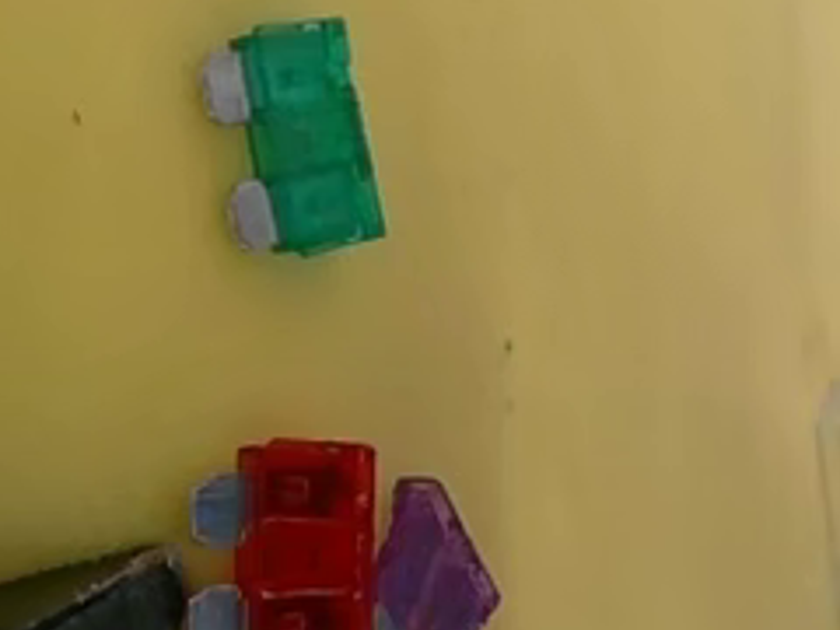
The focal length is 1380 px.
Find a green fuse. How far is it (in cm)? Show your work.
Location: (281, 82)
Edge pixels: (268, 24), (313, 254)
Span in pixels = sqrt((313 - 268)^2 + (254 - 24)^2) = 234 px
Physical span ≈ 1.9 cm
Distance = focal length * physical span / span in pixels = 1380 * 1.9 / 234 = 11.2 cm
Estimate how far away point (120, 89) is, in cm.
10.8
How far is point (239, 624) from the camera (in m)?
0.109
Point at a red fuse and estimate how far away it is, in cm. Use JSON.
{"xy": [295, 505], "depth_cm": 11.3}
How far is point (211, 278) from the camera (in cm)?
11.8
